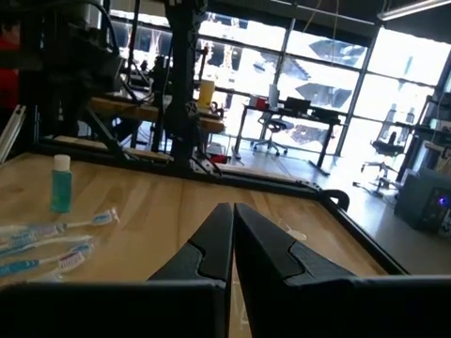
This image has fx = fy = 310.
tool tip to the blue-white brush @ <71, 258>, distance please
A. 333 mm
B. 233 mm
C. 678 mm
D. 475 mm
A
The gripper tips — how far from the blue bottle?
A. 255 mm
B. 151 mm
C. 430 mm
C
